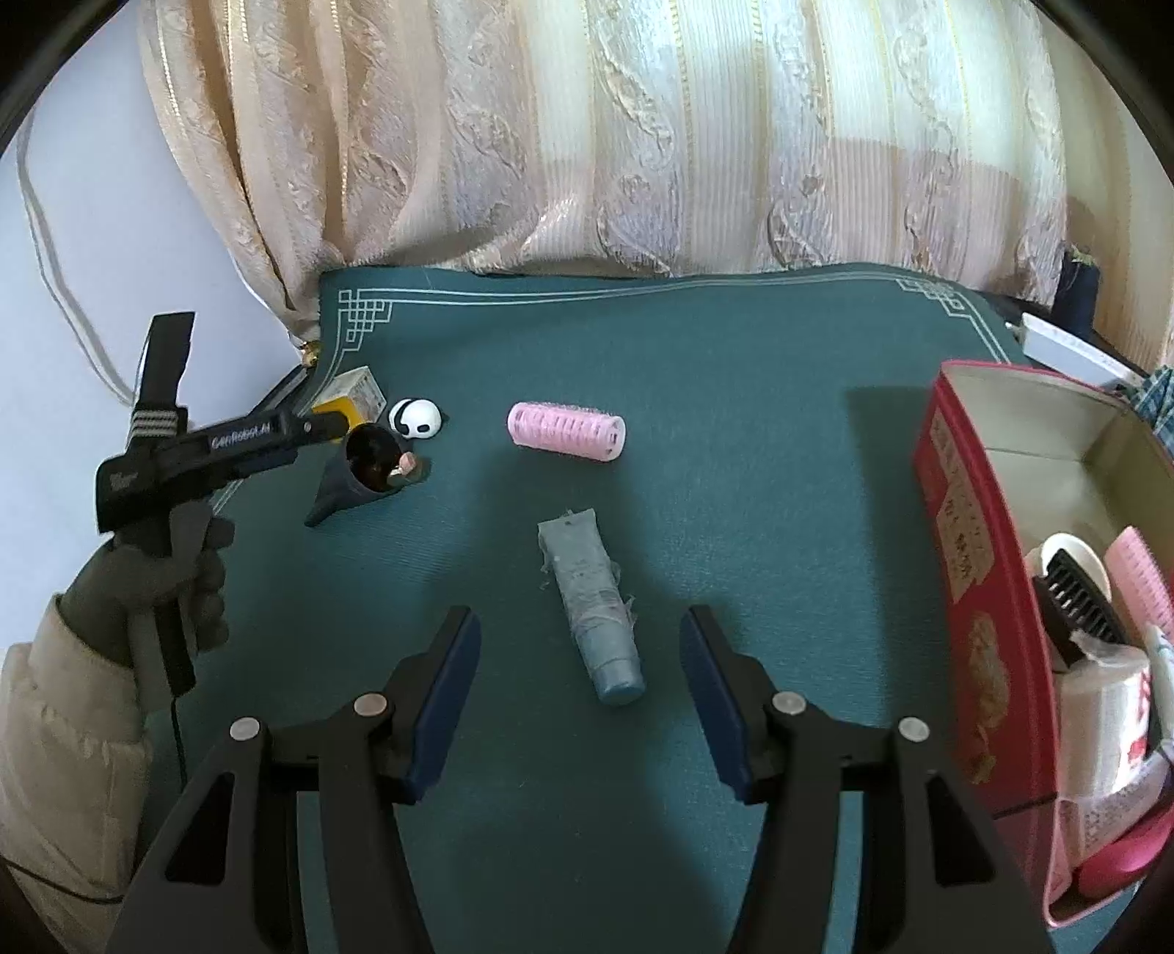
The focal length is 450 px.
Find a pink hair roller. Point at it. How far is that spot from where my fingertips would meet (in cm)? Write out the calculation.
Where the fingertips would meet: at (581, 624), depth ≈ 12.9 cm
Pink hair roller: at (560, 428), depth ≈ 25.6 cm
Ahead = object depth - fingertip depth = 25.6 - 12.9 = 12.7 cm
Right of the fingertips ≈ -1.1 cm
Down from the fingertips ≈ -7.7 cm
Total distance = √(ahead² + right² + down²) = √(12.7² + (-1.1)² + (-7.7)²) = 14.9 cm
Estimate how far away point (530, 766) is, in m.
0.149
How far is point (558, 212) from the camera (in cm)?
39.6
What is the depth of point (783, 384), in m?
0.269
